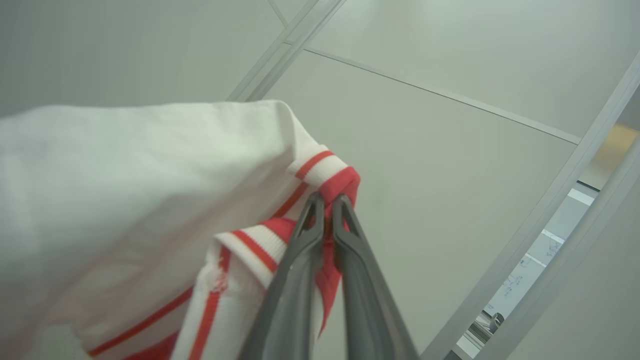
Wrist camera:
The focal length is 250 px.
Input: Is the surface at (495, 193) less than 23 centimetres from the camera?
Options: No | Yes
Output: No
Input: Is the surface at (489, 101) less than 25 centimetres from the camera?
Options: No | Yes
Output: No
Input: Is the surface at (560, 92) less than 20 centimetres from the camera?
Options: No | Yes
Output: No
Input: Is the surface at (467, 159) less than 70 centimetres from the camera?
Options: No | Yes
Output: Yes
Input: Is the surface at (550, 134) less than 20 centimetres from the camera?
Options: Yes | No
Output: No
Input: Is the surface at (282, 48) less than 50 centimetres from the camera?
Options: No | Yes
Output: No
